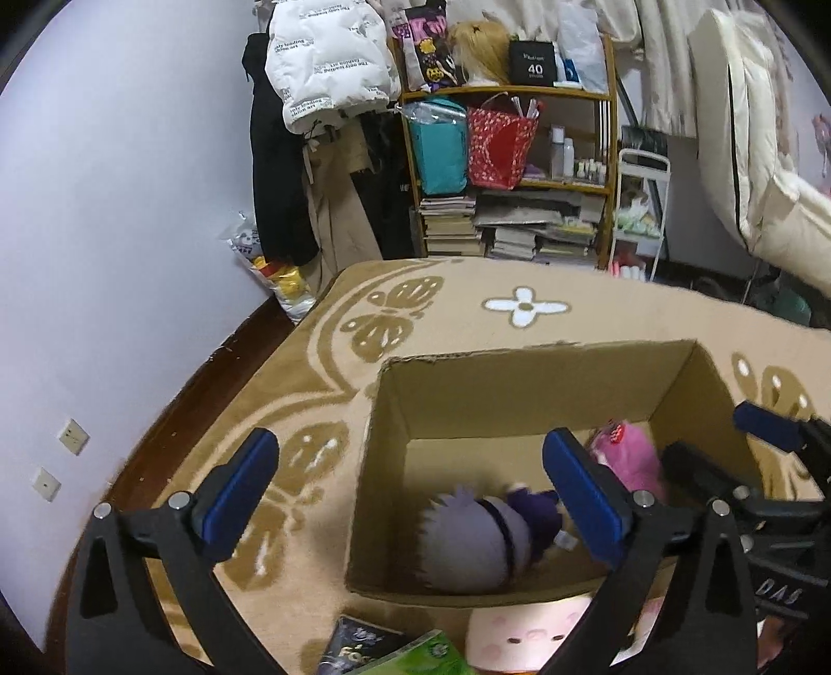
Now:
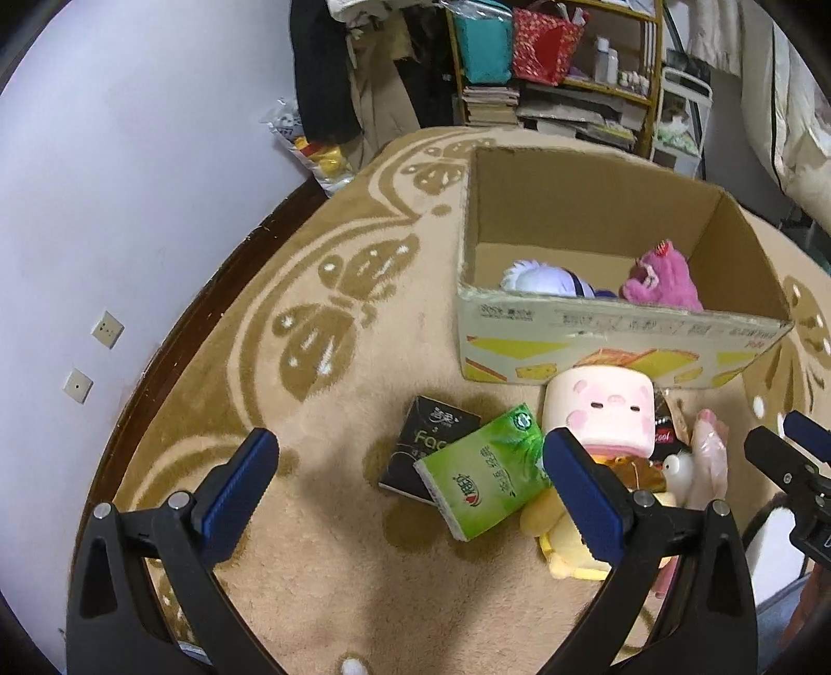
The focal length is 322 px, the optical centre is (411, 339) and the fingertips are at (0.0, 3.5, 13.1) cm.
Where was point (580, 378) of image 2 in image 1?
[499, 614]
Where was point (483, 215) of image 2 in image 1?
[409, 419]
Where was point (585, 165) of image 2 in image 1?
[523, 362]
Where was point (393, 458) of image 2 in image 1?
[321, 666]
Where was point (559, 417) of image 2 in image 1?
[477, 646]
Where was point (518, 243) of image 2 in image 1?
[454, 436]
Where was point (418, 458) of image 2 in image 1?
[344, 668]
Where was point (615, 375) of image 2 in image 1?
[538, 610]
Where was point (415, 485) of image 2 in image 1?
out of view
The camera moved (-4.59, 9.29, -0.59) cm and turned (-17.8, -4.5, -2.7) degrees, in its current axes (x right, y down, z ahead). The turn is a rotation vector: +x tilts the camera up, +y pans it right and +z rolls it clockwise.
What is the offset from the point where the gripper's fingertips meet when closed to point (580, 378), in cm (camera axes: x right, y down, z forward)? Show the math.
Same point in image 1: (499, 614)
Lens distortion: too large to triangulate
Estimated depth ≈ 17.6 cm
Right of the camera ≈ 10.4 cm
Down from the camera ≈ 2.4 cm
From the fingertips = (right, down, depth) - fingertips = (10.4, 2.4, 17.6) - (0.0, 3.5, 13.1) = (10.4, -1.1, 4.5) cm
Would closing now pinch that exact spot? no
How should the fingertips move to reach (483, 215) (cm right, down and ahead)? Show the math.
Same point in image 1: (409, 419)
Lens distortion: too large to triangulate
Estimated depth ≈ 26.4 cm
Right of the camera ≈ 6.4 cm
Down from the camera ≈ -10.9 cm
From the fingertips = (right, down, depth) - fingertips = (6.4, -10.9, 26.4) - (0.0, 3.5, 13.1) = (6.4, -14.4, 13.3) cm
Would closing now pinch that exact spot? no
